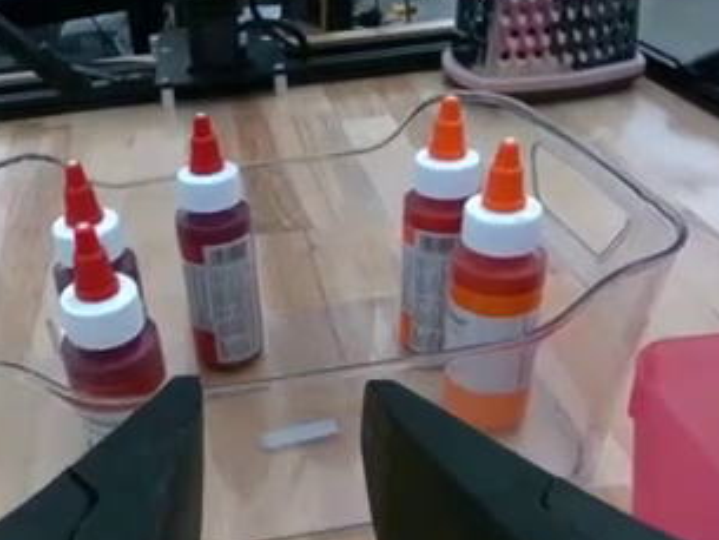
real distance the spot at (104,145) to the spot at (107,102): 0.099 m
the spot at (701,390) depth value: 0.282 m
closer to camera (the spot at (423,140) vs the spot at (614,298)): the spot at (614,298)
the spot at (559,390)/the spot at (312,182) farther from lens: the spot at (312,182)
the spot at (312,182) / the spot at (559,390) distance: 0.299 m
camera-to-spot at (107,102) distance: 0.718 m
